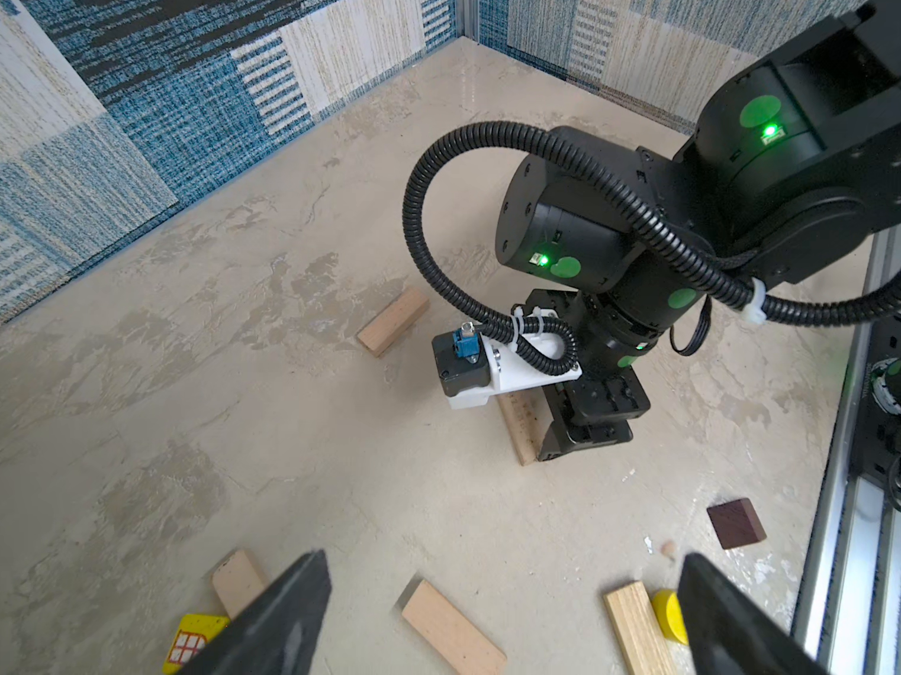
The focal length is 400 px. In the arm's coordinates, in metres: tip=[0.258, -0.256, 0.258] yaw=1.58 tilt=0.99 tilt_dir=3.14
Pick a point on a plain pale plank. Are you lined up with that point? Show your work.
Plain pale plank: at (433, 617)
Where the gripper would land, going straight down: (495, 547)
Error right in the image ≈ -0.042 m
Error up in the image ≈ -0.040 m
Image right, in the arm's axes = (cos(yaw), sin(yaw)) = (cos(1.58), sin(1.58)) = (-0.009, 1.000)
Image up, in the arm's axes = (-sin(yaw), cos(yaw)) = (-1.000, -0.009)
Move = error right × image right + error up × image up = -0.042 × (-0.009, 1.000) + (-0.040) × (-1.000, -0.009) = (0.040, -0.042) m
Goal = tip + move = (0.258, -0.256) + (0.040, -0.042) = (0.298, -0.298) m
Length of the move = √(0.040² + (-0.042)²) = 0.058 m
Lined up (within 0.02 m)? 0.058 ≥ 0.02, so no
